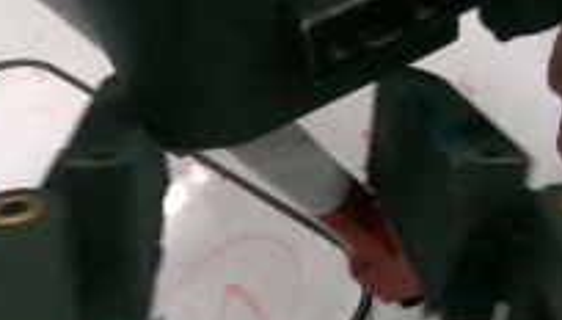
What is the distance between the camera and the spot at pixel (420, 252)?
A: 29.0 cm
B: 5.9 cm
C: 10.0 cm
D: 17.0 cm
Answer: C
If you measured from the camera, how much farther would the spot at pixel (254, 249) be than the spot at pixel (406, 208)?
A: 19.4 cm
B: 10.9 cm
Answer: A
What's the camera's distance to the spot at pixel (210, 299)?
A: 15.7 cm
B: 27.5 cm
Answer: B
Estimate the distance that separates the spot at pixel (406, 208) and the spot at pixel (207, 128).
A: 12.2 cm
B: 8.2 cm
C: 3.7 cm
D: 5.5 cm
Answer: C
Range to the spot at pixel (406, 133)?
A: 10.4 cm
B: 18.5 cm
Answer: A
